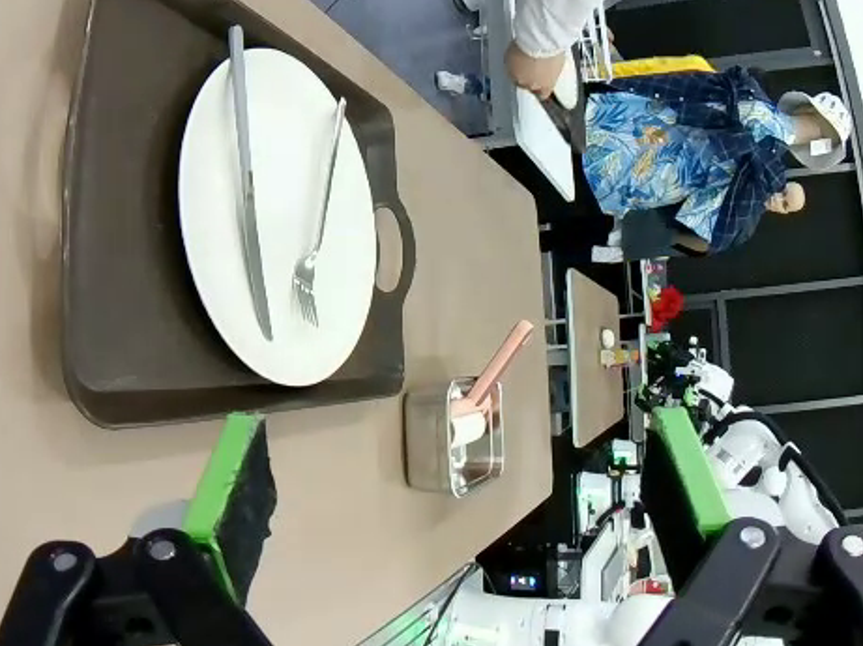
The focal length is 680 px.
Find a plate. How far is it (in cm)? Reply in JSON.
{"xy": [291, 105], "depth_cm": 52.5}
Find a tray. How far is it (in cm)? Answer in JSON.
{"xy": [148, 360], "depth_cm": 37.8}
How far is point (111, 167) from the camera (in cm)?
36.4
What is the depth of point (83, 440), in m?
0.32
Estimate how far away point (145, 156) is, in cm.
39.2
